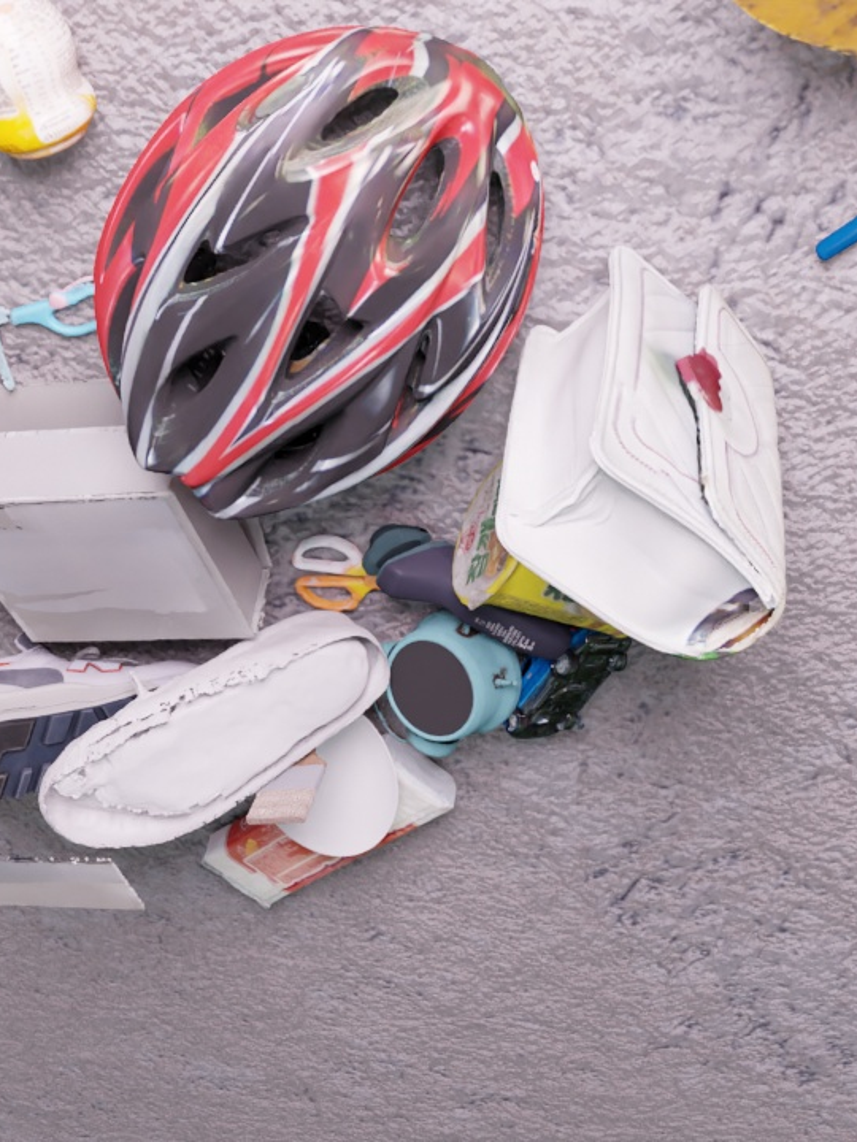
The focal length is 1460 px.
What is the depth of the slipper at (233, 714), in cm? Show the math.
Opposite edges: (57, 833), (372, 635)
True size parallel to the image plane ≈ 24.8 cm
Size in the image = sqrt((372 - 57)^2 + (833 - 635)^2) = 372 px
Depth = focal length * true size / size in the image = 1460 * 24.8 / 372 = 97.3 cm
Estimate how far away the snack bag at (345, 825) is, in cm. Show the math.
Opposite edges: (217, 874), (426, 755)
True size parallel to the image plane ≈ 18.9 cm
Size in the image = sqrt((426 - 217)^2 + (874 - 755)^2) = 241 px
Depth = focal length * true size / size in the image = 1460 * 18.9 / 241 = 114.5 cm
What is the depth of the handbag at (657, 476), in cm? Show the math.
Opposite edges: (633, 251), (636, 641)
True size parallel to the image plane ≈ 20.1 cm
Size in the image = sqrt((636 - 633)^2 + (641 - 251)^2) = 390 px
Depth = focal length * true size / size in the image = 1460 * 20.1 / 390 = 75.2 cm
